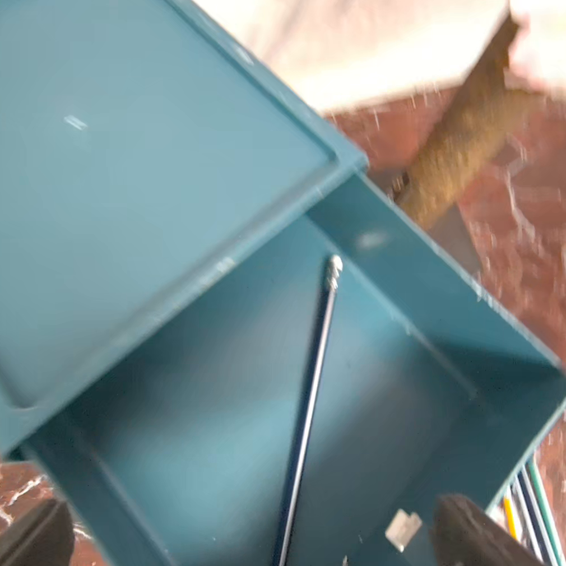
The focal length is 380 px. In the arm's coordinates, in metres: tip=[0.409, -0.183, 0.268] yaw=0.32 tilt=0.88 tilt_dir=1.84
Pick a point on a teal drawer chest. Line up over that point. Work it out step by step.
Teal drawer chest: at (75, 203)
Going straight down, the gripper lands at: (238, 498)
Gap right in the image ≈ -0.074 m
Gap up in the image ≈ 0.112 m
Image right, in the arm's axes = (cos(yaw), sin(yaw)) = (cos(0.32), sin(0.32)) = (0.949, 0.315)
Image up, in the arm's axes = (-sin(yaw), cos(yaw)) = (-0.315, 0.949)
Move = gap right × image right + gap up × image up = -0.074 × (0.949, 0.315) + 0.112 × (-0.315, 0.949) = (-0.106, 0.083) m
New position = tip + move = (0.409, -0.183) + (-0.106, 0.083) = (0.303, -0.100) m
Distance to move = √((-0.106)² + 0.083²) = 0.135 m
Lined up to begin with (within 0.02 m)? 0.135 ≥ 0.02, so no
